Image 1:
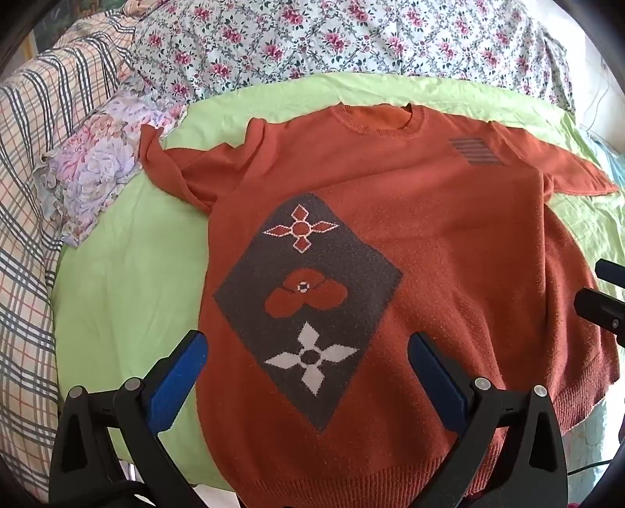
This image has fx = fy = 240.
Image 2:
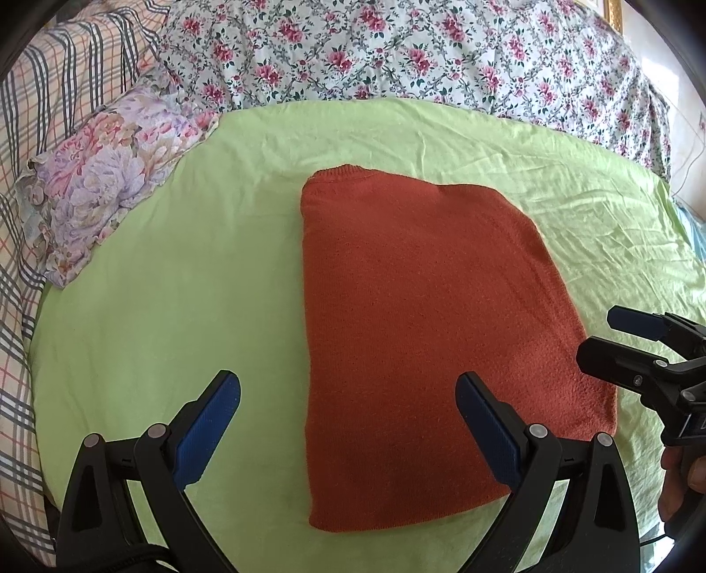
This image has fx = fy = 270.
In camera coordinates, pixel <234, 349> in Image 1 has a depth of 19.4 cm.
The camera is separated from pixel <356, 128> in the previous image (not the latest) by 36.0 cm.
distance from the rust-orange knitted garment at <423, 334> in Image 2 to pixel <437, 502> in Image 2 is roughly 11.1 cm
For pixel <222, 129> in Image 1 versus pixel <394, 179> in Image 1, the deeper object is pixel <222, 129> in Image 1.
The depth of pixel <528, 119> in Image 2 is 39.4 cm.
